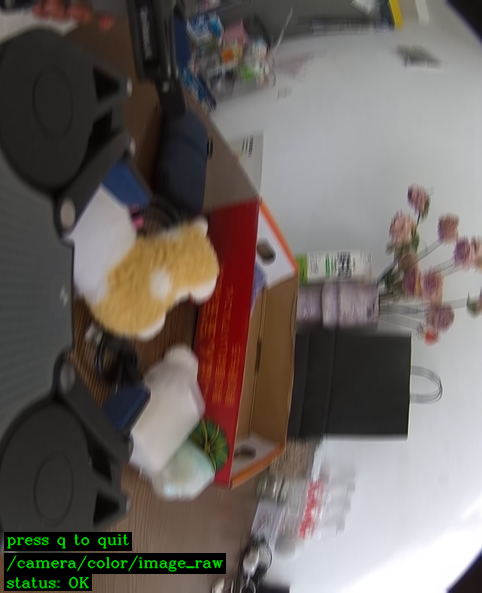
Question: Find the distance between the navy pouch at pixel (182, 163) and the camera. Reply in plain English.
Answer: The estimated depth of the navy pouch at pixel (182, 163) from the camera is 25.3 centimetres.

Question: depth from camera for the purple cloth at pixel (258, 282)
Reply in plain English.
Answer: Seen from the camera, the purple cloth at pixel (258, 282) lies at a depth of 29.2 centimetres.

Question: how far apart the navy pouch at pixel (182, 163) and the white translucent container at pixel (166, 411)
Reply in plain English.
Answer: The real-world distance between the navy pouch at pixel (182, 163) and the white translucent container at pixel (166, 411) is approximately 23.1 centimetres.

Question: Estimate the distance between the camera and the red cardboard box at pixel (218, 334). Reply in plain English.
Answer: Looking through the camera, the red cardboard box at pixel (218, 334) is about 29.1 centimetres away.

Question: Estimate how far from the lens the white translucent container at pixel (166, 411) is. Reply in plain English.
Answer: The picture puts the white translucent container at pixel (166, 411) at a depth of 20.5 centimetres.

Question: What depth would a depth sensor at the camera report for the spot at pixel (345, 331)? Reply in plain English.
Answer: From where the picture was taken, the spot at pixel (345, 331) is about 61.3 centimetres away.

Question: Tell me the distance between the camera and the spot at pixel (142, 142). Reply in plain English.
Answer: The estimated depth of the spot at pixel (142, 142) from the camera is 24.5 centimetres.

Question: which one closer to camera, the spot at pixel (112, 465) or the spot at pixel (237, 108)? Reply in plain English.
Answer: Depth-wise, of the spot at pixel (112, 465) and the spot at pixel (237, 108), the nearer is the spot at pixel (112, 465).

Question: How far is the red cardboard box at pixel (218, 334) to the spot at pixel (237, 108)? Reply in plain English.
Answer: The vector from the red cardboard box at pixel (218, 334) to the spot at pixel (237, 108) has a length of 159.5 centimetres.

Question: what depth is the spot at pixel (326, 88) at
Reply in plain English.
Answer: The spot at pixel (326, 88) lies at roughly 111.1 centimetres from the camera.

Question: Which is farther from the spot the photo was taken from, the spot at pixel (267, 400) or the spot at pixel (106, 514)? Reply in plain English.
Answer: As for the spot at pixel (267, 400) and the spot at pixel (106, 514), the farther away is the spot at pixel (267, 400).

